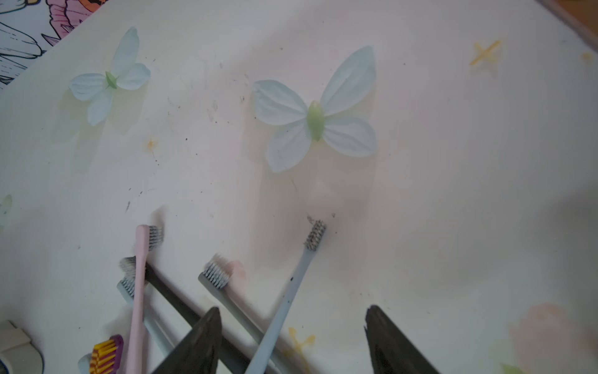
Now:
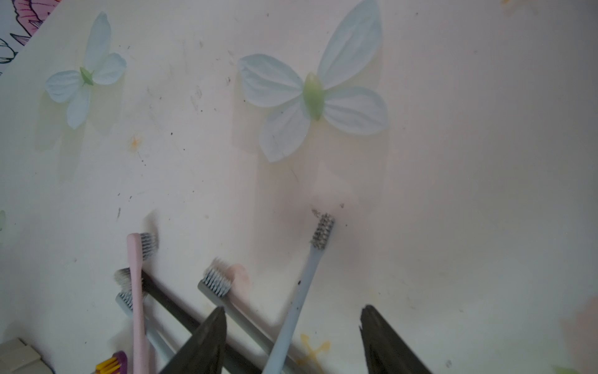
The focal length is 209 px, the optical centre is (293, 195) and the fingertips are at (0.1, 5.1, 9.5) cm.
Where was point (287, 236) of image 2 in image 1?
[283, 239]
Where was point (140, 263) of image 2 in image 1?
[146, 253]
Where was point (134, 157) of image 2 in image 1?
[148, 156]
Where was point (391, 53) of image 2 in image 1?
[382, 92]
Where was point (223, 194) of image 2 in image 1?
[228, 196]
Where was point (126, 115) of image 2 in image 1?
[145, 118]
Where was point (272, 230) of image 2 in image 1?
[271, 232]
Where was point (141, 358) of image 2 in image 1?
[136, 343]
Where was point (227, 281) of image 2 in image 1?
[225, 275]
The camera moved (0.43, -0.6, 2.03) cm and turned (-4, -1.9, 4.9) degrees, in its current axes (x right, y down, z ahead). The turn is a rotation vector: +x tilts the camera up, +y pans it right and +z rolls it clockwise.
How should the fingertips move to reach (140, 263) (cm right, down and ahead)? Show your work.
Same point in image 1: (146, 253)
Lens distortion: small
Without the rotation = (146, 253) rotated by (4, 1.9, -4.9) degrees = (163, 248)
Parallax in x = 163 − 140 = 23 px
Pixels from centre = 163 − 293 = -130 px
Depth = (focal length × move right − pixels from centre × move ahead) ÷ parallax = (209 × 0.43 − (-130) × 2.03) ÷ 23 = (89.87 − (-263.9)) ÷ 23 = 353.77 ÷ 23 = 15.4 cm
Right of the camera ≈ -11.3 cm
Down from the camera ≈ 4.7 cm
From the fingertips = (right, down, depth) − fingertips = (-11.3, 4.7, 15.4) − (0.1, 5.1, 9.5) = (-11.4, -0.4, 5.9) cm
Would closing now pinch that exact spot? no
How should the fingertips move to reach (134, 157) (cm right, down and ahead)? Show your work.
Same point in image 1: (148, 156)
Lens distortion: small
Without the rotation = (148, 156) rotated by (4, 1.9, -4.9) degrees = (153, 154)
Parallax in x = 153 − 134 = 19 px
Pixels from centre = 153 − 293 = -140 px
Depth = (focal length × move right − pixels from centre × move ahead) ÷ parallax = (209 × 0.43 − (-140) × 2.03) ÷ 19 = (89.87 − (-284.2)) ÷ 19 = 374.07 ÷ 19 = 19.7 cm
Right of the camera ≈ -15.0 cm
Down from the camera ≈ -3.3 cm
From the fingertips = (right, down, depth) − fingertips = (-15.0, -3.3, 19.7) − (0.1, 5.1, 9.5) = (-15.1, -8.4, 10.2) cm
Would closing now pinch that exact spot? no
